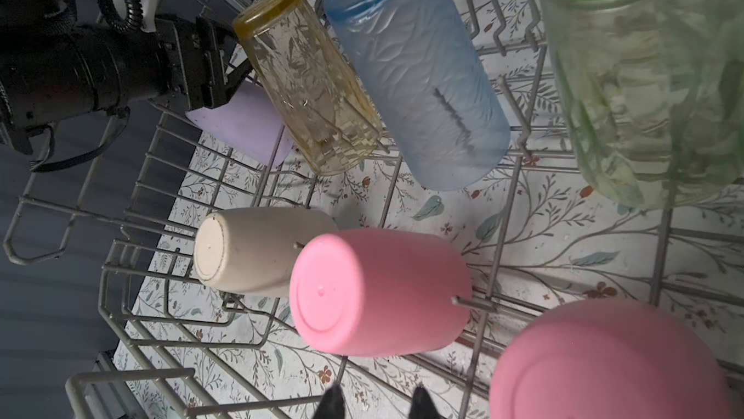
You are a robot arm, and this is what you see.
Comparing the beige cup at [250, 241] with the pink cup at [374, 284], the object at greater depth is the beige cup.
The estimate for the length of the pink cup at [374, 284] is 4.7 inches.
